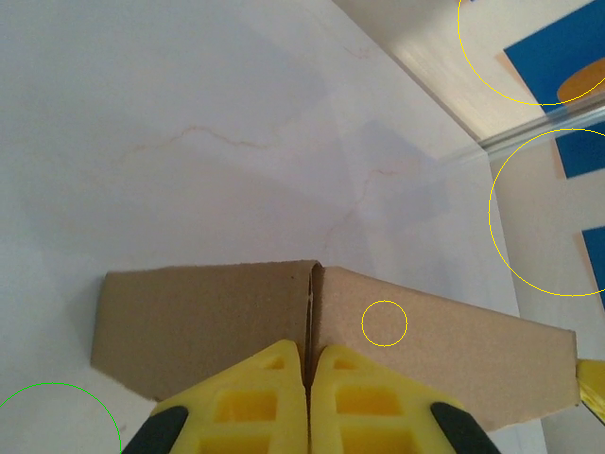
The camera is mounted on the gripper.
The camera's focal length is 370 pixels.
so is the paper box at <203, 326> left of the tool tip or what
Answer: Yes.
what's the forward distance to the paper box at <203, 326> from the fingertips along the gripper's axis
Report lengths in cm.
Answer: 2.7
